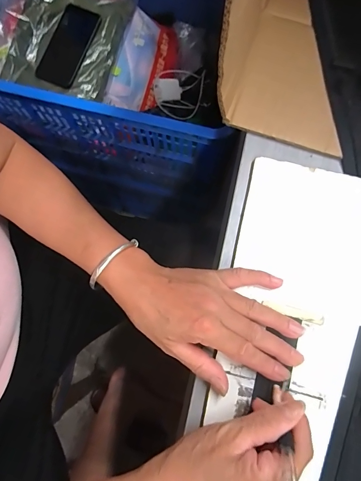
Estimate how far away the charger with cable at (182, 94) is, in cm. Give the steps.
Edge pixels: (152, 91), (203, 91)
True size ≈ 11.4 cm
Size in the image = 203 − 152 = 51 px
Focal length ≈ 330 px
Distance from the camera = focal length × true size ÷ size in the image = 330 × 11.4 ÷ 51 = 73.8 cm
